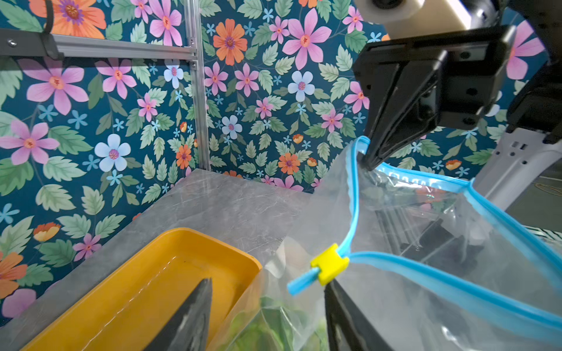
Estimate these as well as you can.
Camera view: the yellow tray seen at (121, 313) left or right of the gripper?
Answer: left
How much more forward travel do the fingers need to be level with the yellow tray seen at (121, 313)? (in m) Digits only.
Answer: 0.148
